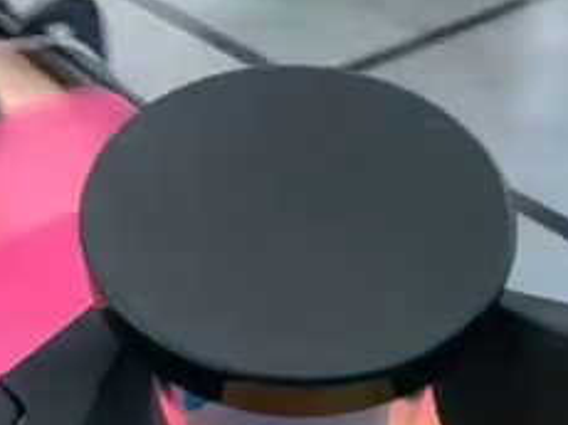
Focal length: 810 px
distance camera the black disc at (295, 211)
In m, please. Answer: 0.084
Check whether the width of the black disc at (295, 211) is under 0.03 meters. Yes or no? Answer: No.
